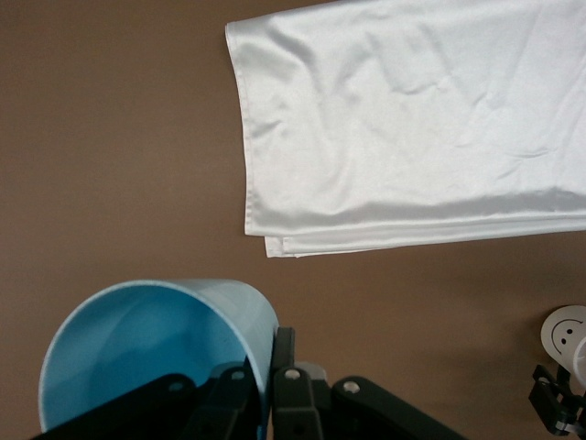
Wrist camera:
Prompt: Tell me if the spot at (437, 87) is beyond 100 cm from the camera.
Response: No

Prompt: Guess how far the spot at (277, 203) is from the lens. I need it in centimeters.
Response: 53.8 cm

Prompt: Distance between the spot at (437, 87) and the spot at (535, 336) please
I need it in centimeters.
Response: 38.5 cm

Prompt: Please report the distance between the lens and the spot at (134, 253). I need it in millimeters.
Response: 587 mm

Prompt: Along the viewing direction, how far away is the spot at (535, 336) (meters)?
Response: 0.510 m

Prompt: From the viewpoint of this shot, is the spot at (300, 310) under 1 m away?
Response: Yes

